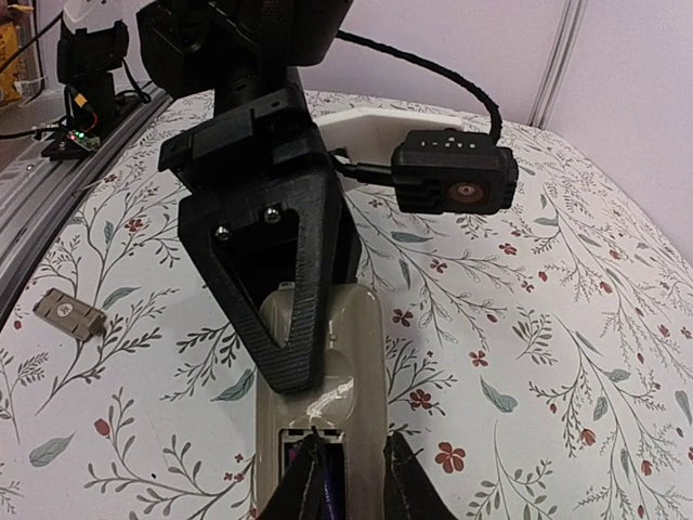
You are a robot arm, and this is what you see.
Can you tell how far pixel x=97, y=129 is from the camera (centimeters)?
36.2cm
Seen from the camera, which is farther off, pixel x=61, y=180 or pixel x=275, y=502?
pixel x=61, y=180
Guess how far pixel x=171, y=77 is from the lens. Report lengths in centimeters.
19.4cm
